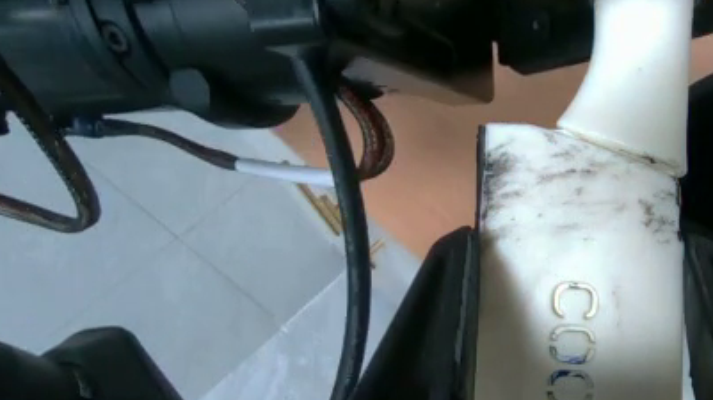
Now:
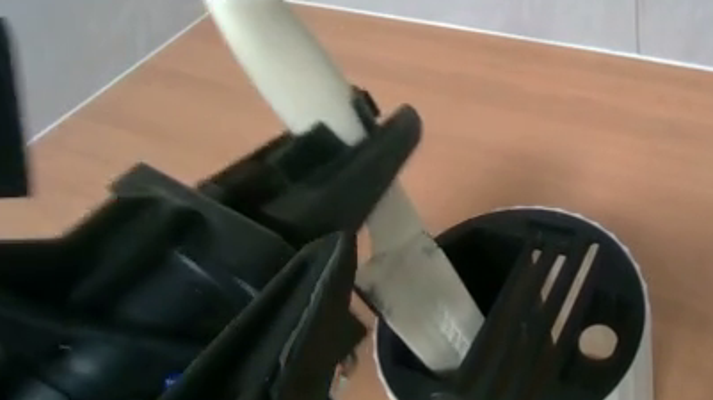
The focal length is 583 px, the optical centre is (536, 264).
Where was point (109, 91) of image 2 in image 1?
out of view
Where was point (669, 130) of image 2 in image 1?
out of view
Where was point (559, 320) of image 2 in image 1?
out of view
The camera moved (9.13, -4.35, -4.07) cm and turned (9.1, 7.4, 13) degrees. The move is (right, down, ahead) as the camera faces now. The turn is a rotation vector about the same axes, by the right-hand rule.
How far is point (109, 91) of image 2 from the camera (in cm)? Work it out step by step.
Match in image 1: out of view, so can't triangulate
Depth ≈ 95.9 cm
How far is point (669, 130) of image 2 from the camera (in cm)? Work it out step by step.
Match in image 1: out of view, so can't triangulate
Depth ≈ 68.0 cm
